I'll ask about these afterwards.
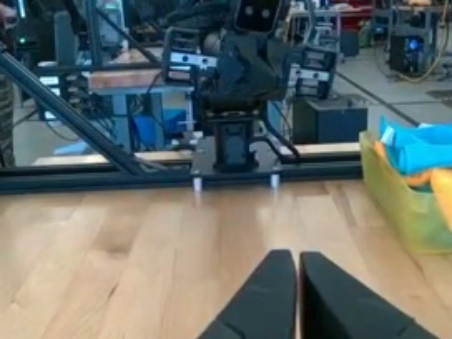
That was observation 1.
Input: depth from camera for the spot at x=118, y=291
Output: roughly 0.50 meters
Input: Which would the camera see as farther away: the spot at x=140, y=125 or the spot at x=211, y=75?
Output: the spot at x=140, y=125
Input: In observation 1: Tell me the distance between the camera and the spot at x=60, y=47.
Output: roughly 2.20 meters
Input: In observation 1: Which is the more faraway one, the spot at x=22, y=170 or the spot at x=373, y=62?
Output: the spot at x=373, y=62
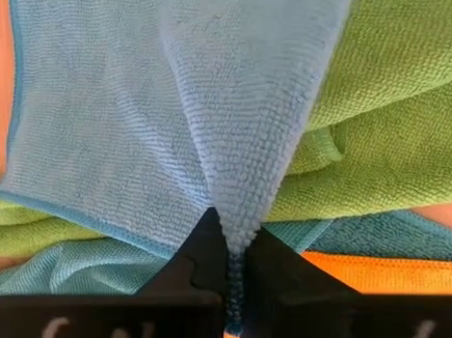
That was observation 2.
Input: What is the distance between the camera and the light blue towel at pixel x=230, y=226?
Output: roughly 0.09 meters
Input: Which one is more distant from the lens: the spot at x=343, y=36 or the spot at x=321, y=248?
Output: the spot at x=321, y=248
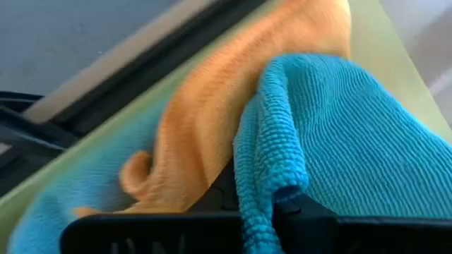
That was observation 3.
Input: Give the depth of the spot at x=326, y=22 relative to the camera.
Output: roughly 0.12 meters
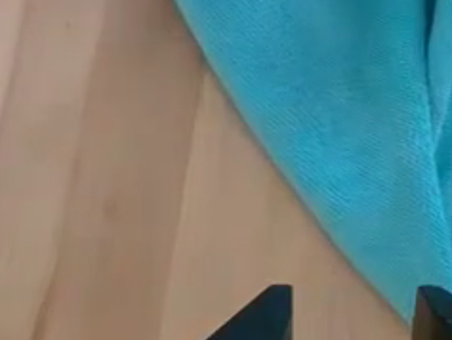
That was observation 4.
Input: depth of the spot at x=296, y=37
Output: roughly 0.29 meters
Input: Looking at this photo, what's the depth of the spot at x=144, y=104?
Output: roughly 0.29 meters
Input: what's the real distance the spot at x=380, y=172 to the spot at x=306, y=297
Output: roughly 0.07 meters
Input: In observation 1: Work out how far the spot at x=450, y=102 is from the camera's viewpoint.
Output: roughly 3.78 meters
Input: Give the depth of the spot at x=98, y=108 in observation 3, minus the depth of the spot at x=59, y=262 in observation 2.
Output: -0.05 meters
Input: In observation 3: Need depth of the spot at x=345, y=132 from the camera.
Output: roughly 0.11 meters
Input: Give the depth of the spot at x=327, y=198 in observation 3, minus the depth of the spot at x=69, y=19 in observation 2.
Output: -0.09 meters
